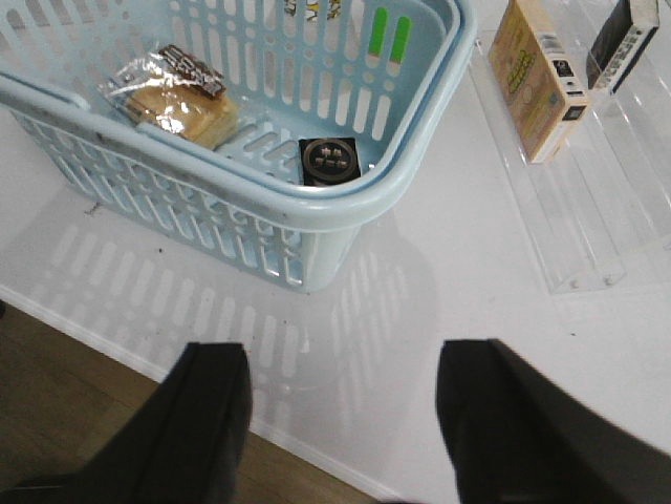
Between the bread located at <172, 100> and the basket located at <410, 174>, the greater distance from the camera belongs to the bread.
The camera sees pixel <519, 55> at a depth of 52.1 centimeters.
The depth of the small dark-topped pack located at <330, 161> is 46.5 centimeters.
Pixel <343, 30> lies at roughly 41.3 centimeters from the camera.
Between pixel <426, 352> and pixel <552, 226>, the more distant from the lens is pixel <552, 226>.
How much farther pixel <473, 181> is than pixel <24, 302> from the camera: 9.4 centimeters.
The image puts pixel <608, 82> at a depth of 46.7 centimeters.
